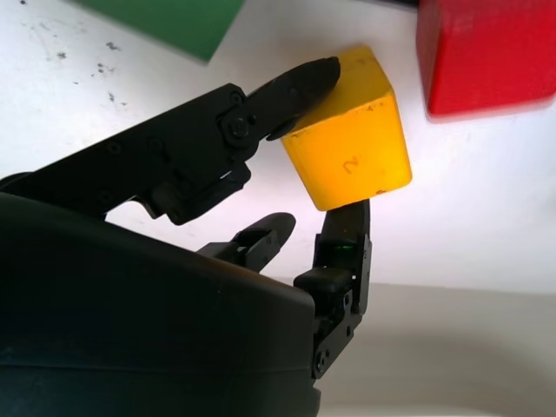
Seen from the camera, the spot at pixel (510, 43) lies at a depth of 105 millimeters.
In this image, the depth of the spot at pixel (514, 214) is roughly 354 millimeters.
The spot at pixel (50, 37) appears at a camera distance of 165 millimeters.
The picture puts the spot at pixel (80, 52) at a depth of 173 millimeters.
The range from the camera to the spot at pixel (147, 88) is 196 millimeters.
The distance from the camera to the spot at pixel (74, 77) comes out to 189 millimeters.
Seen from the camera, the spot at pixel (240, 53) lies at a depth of 171 millimeters.
